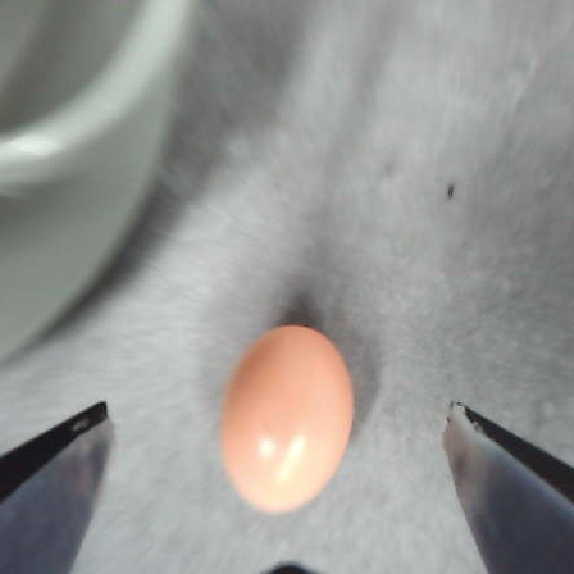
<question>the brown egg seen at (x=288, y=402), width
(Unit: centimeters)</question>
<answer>3.9cm</answer>
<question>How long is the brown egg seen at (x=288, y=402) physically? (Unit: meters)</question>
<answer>0.056m</answer>
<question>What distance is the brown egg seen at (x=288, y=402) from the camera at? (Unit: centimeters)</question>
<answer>17.0cm</answer>
